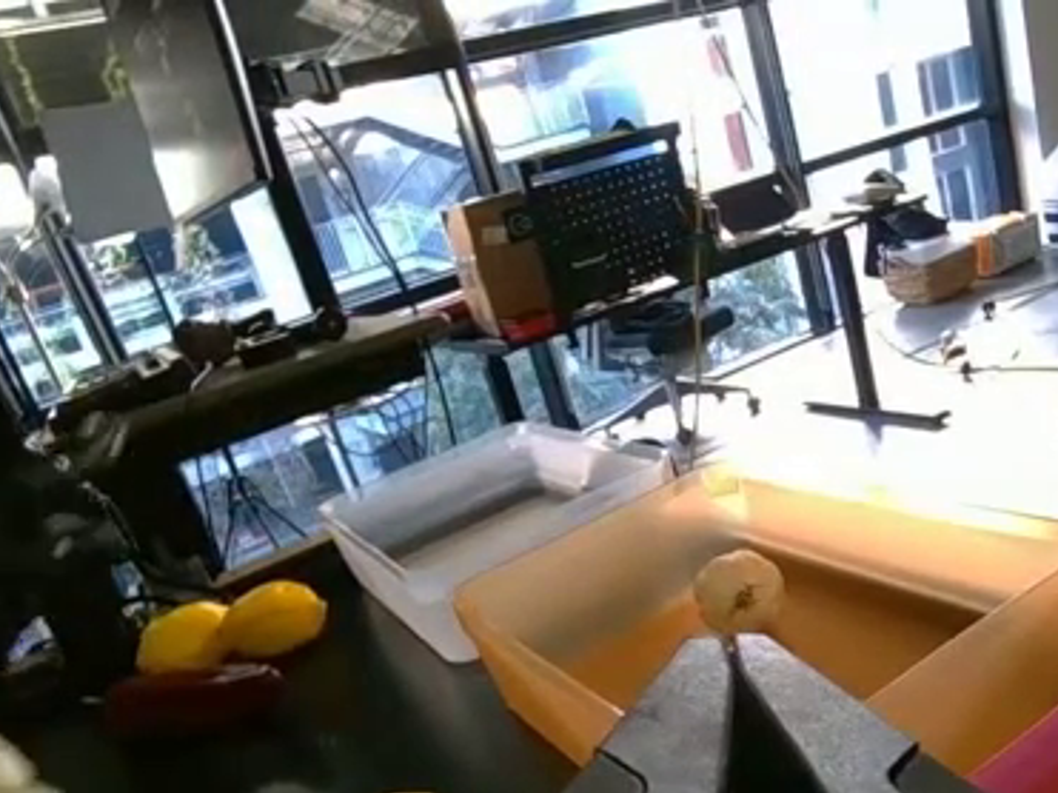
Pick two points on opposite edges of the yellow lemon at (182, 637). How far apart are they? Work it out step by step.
Real size: about 5.6 cm
Opposite edges: (141, 637), (221, 637)
Size in the image = 221 - 141 = 80 px
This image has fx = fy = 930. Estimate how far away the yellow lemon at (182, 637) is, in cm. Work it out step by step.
Depth = focal length * real size / size in the image = 930 * 5.6 / 80 = 65.1 cm
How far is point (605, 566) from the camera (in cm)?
51.4
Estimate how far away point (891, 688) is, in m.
0.288
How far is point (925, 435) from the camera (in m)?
3.283
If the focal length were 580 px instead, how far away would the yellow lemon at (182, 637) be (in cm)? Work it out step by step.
Depth = focal length * real size / size in the image = 580 * 5.6 / 80 = 40.6 cm
